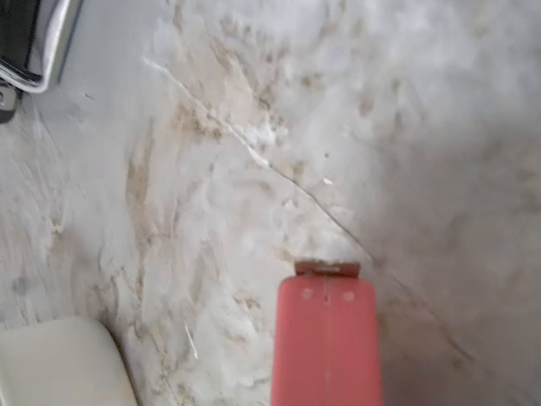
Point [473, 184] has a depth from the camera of eighty-five millimetres.
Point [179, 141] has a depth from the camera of one hundred seventy-eight millimetres.
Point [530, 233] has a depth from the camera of seventy-seven millimetres.
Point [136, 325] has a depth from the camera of two hundred fifty-two millimetres.
